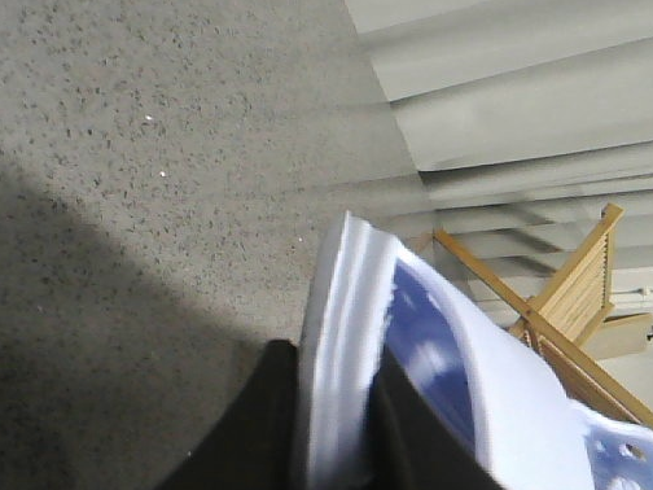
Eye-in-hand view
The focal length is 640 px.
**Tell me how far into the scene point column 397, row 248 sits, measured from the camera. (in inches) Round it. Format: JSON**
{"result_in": 4}

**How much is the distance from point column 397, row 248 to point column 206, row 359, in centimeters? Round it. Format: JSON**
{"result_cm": 25}

